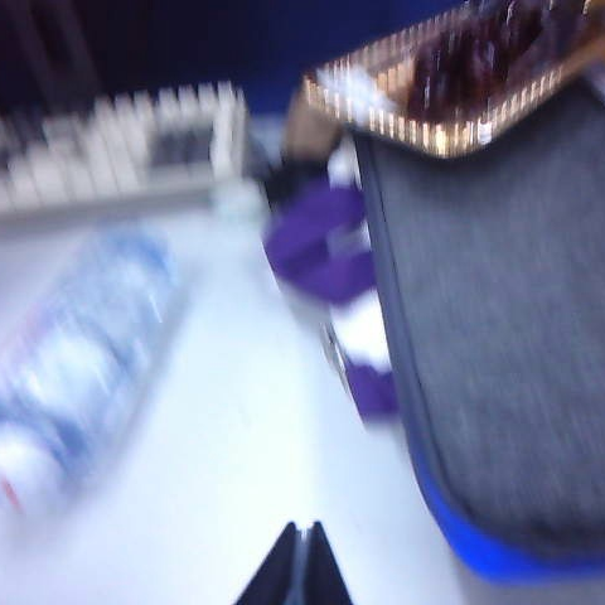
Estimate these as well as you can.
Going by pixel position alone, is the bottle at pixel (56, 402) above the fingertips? Yes.
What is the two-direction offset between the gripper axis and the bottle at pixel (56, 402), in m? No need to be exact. Go 0.14m to the left and 0.10m down.
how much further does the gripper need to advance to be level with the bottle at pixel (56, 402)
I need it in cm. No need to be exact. Roughly 14cm ahead of the tips.
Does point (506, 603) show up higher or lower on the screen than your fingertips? In the image, point (506, 603) appears lower than the fingertips.
